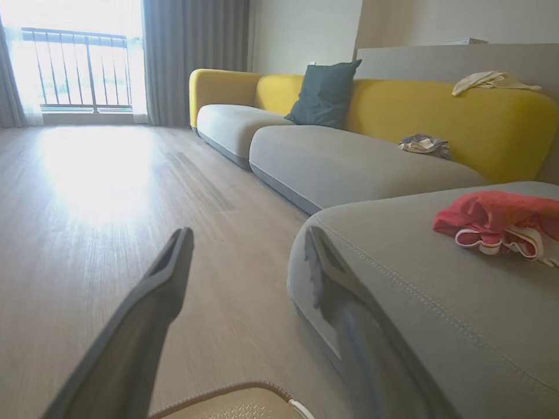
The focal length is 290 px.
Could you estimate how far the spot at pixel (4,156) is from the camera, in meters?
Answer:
~1.629 m
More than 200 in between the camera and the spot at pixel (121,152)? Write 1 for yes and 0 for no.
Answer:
0
